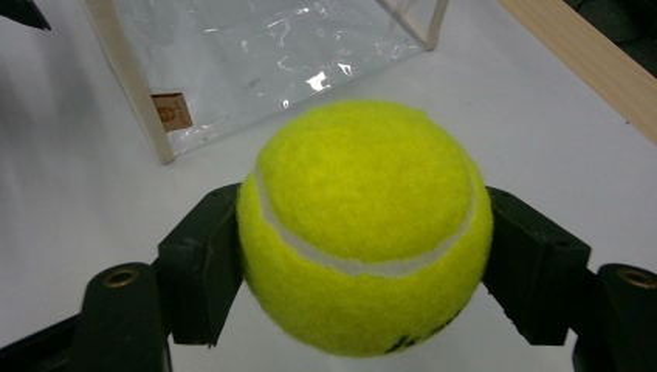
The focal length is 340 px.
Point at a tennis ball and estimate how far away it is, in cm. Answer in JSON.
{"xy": [366, 220], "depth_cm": 6.8}
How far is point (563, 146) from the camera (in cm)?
26.5
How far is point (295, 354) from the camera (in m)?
0.196
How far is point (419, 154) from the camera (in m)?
0.076
